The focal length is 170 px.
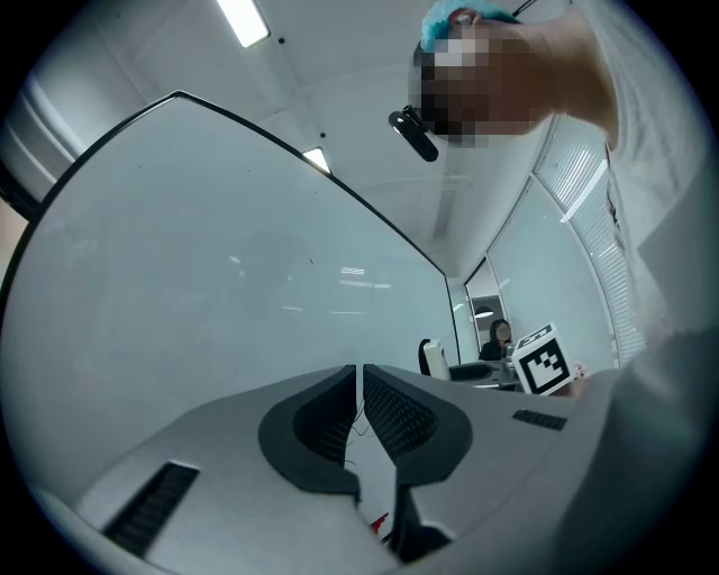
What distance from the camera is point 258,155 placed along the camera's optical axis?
24.1 centimetres

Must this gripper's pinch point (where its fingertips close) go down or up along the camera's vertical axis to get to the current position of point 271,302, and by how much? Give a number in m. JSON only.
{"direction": "up", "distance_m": 0.033}

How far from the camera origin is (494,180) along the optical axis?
1288mm

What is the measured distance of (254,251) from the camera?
0.206 m

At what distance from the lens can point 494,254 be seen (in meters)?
1.588

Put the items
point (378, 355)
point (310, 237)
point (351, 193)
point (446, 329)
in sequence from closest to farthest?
1. point (310, 237)
2. point (378, 355)
3. point (351, 193)
4. point (446, 329)

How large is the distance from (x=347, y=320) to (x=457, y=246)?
2919mm

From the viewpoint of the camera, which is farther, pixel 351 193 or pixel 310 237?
pixel 351 193

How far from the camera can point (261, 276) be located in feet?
0.672

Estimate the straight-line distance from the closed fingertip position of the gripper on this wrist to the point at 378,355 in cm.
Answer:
23.0

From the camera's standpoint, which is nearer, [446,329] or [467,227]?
[446,329]

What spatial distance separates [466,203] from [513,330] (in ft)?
5.697

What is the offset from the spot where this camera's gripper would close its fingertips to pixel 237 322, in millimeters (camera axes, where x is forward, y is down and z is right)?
(59, -11, -150)

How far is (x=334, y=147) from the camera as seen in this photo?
1622mm

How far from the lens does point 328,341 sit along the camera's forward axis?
9.94 inches

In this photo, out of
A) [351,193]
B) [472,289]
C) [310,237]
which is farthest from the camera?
[472,289]

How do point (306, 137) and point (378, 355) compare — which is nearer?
point (378, 355)

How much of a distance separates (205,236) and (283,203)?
5.54 inches

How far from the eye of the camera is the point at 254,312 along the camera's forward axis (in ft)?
0.613

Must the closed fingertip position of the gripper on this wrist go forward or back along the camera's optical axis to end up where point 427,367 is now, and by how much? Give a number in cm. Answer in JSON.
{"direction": "forward", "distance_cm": 12.2}

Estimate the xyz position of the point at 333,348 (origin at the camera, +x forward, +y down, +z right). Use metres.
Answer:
(0.254, 0.097, -0.042)

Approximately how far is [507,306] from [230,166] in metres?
2.180

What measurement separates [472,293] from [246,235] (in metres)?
2.997

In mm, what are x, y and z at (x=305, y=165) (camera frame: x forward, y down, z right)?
(324, -272, -124)

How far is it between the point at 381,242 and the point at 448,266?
2858mm

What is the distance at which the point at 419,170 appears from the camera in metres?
1.877

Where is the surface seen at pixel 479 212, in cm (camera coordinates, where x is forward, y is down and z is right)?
(174.5, -91.3, 146.4)
